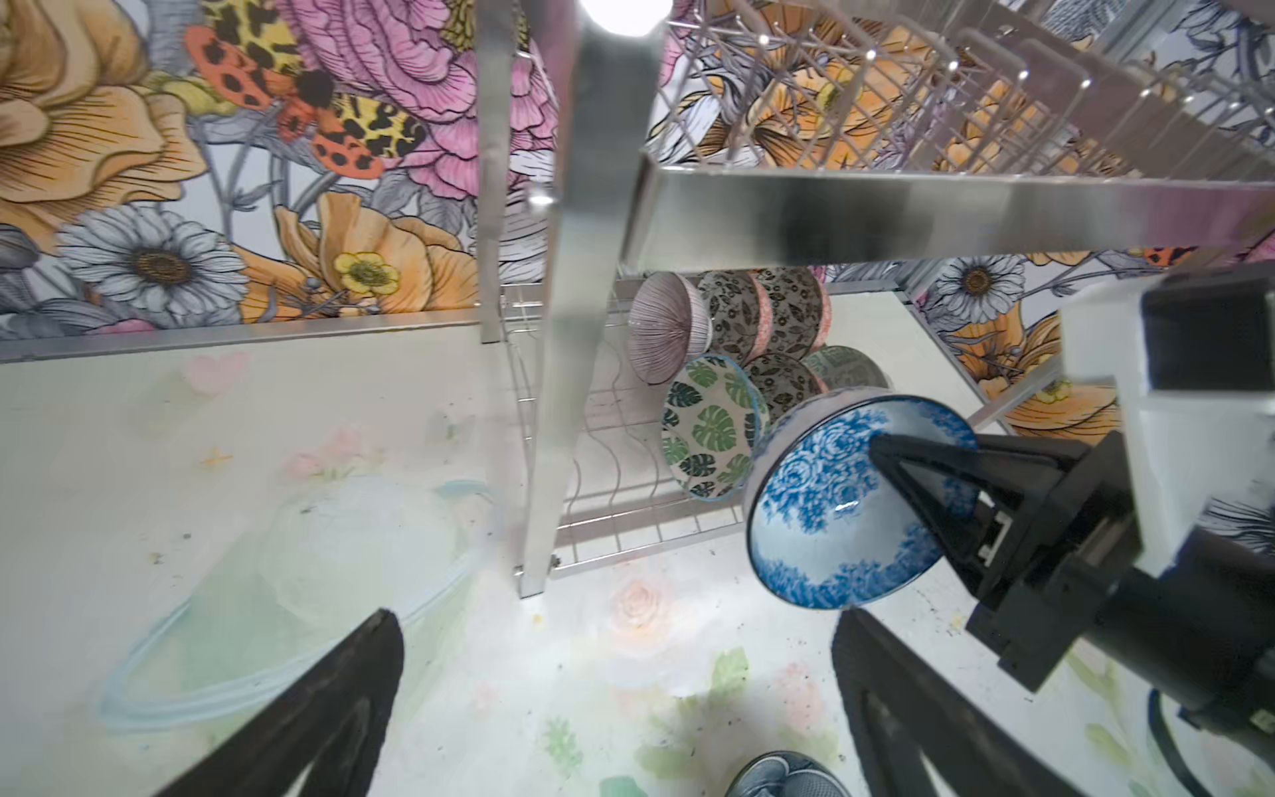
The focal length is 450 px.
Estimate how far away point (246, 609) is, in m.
0.336
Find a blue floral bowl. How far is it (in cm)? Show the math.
Location: (839, 538)
Opposite edges: (815, 608), (884, 390)
Size in the image = √((884 − 815)² + (608 − 390)²) = 229 px
True size ≈ 12.0 cm
Distance from the camera = focal length × true size ÷ size in the image = 450 × 12.0 ÷ 229 = 23.6 cm
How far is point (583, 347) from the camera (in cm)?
15.2
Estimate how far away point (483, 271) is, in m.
0.434
